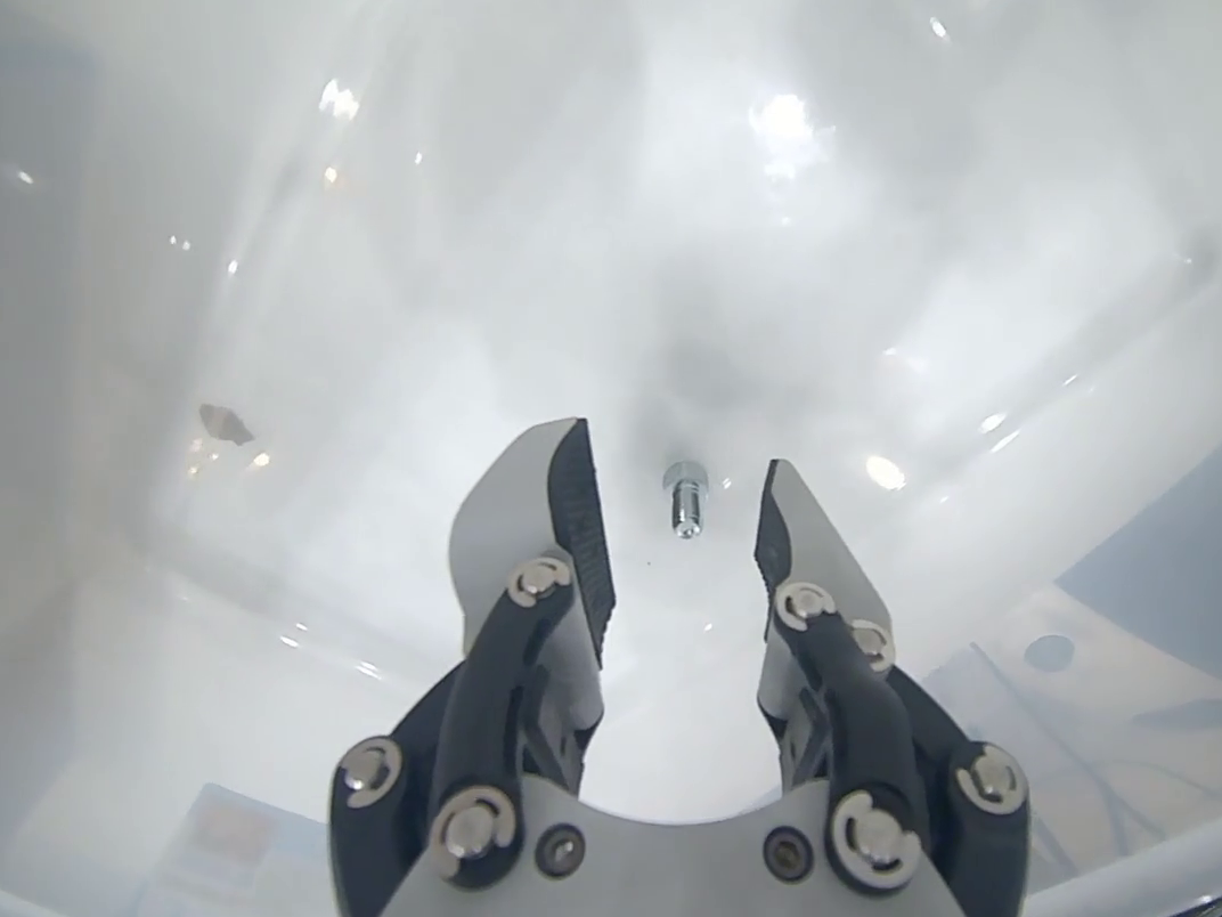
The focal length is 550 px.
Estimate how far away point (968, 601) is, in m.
0.18
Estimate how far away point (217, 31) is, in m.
0.10
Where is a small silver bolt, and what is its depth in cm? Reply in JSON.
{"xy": [685, 503], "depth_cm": 15.3}
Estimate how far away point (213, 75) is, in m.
0.10
